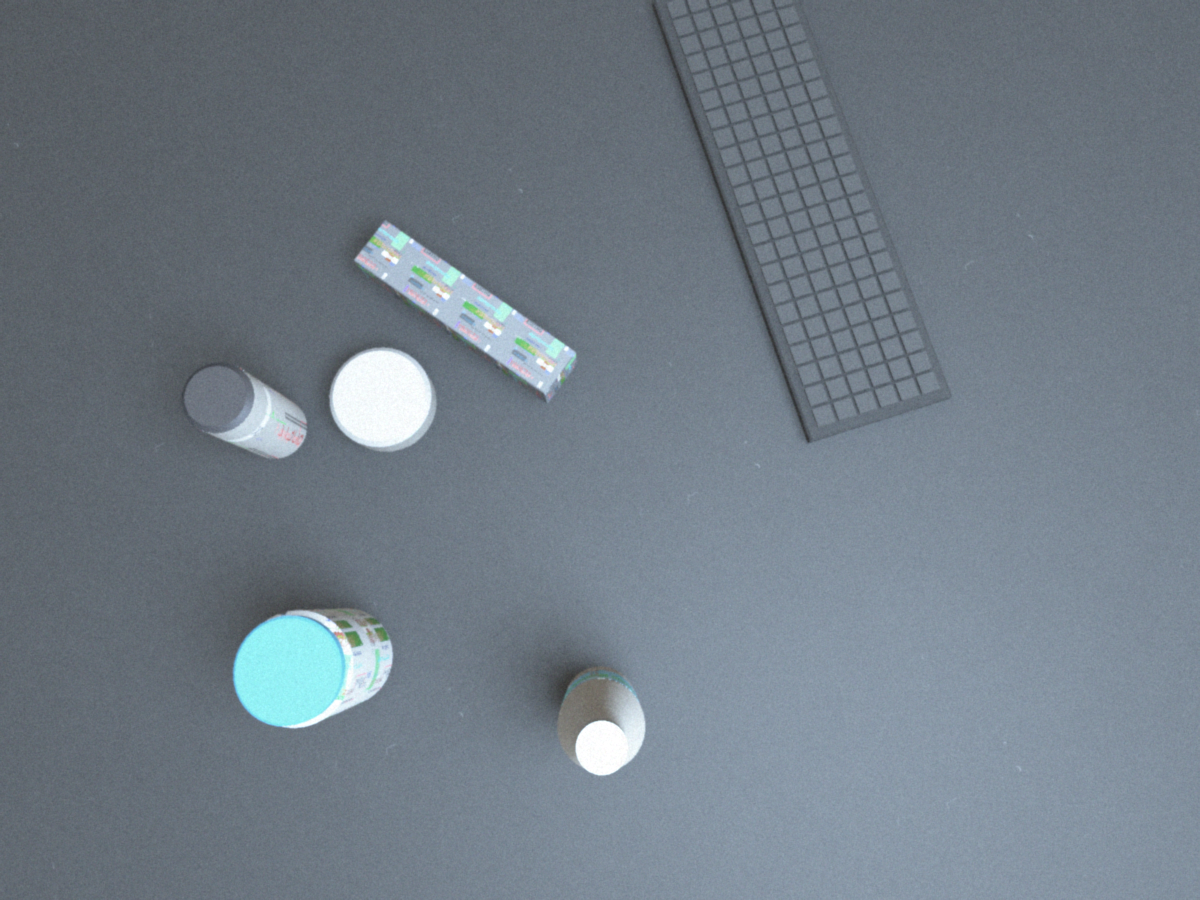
Side to side, the width of the box is about 4.8 cm.
The maximum extent of the box is roughly 20.4 cm.
For the can at <243, 411>, the width is 5.1 cm.
Looking at the can at <243, 411> and the box, the one further back is the box.
